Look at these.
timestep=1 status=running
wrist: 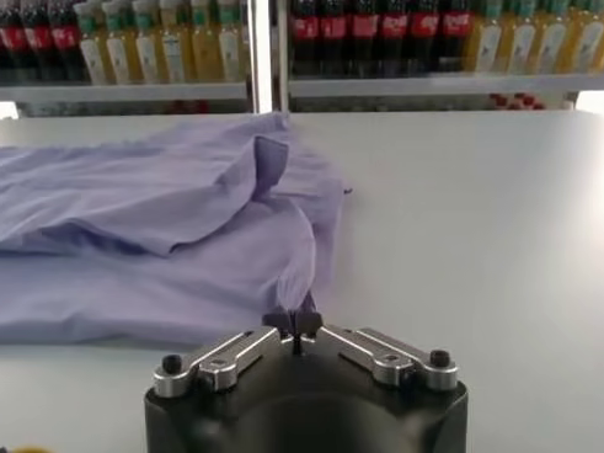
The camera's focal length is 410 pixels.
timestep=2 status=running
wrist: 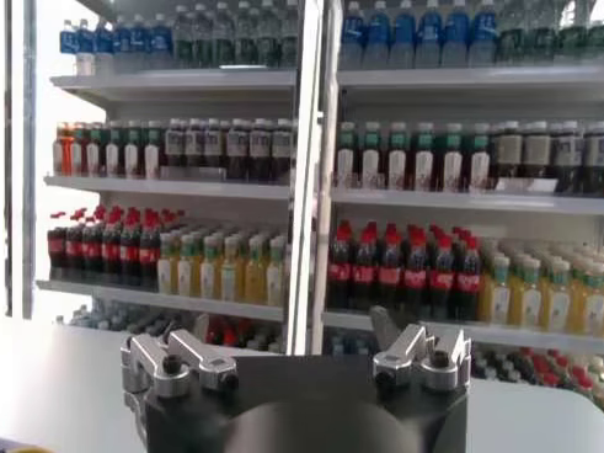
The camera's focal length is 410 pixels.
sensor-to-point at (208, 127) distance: 127.8 cm.
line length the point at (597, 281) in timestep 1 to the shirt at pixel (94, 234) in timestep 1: 35.6 cm.
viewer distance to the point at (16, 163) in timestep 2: 207.2 cm.
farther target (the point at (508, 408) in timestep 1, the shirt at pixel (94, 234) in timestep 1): The shirt at pixel (94, 234) in timestep 1.
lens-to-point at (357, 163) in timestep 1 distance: 43.6 cm.
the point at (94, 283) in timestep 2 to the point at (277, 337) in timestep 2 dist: 64.0 cm.
